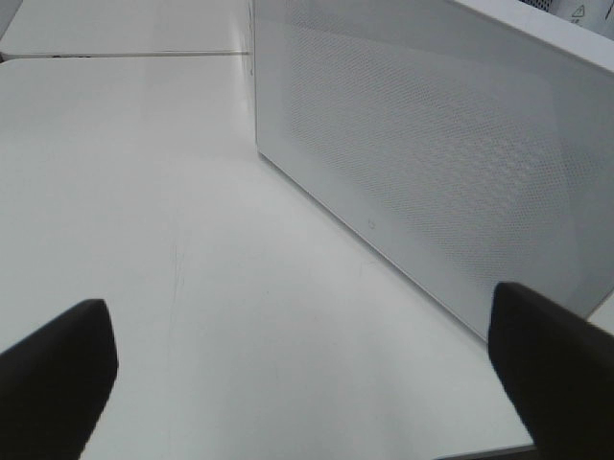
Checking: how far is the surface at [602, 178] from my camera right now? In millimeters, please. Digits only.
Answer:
257
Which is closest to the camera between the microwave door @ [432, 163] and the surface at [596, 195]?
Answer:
surface at [596, 195]
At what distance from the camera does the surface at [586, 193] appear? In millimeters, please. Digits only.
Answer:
268
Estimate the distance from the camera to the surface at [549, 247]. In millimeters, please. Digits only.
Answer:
304
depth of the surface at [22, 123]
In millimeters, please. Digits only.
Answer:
574
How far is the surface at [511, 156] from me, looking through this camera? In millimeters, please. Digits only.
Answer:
294
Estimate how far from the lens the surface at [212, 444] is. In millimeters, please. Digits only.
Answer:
341
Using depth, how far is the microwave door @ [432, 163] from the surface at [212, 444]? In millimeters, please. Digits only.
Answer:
257
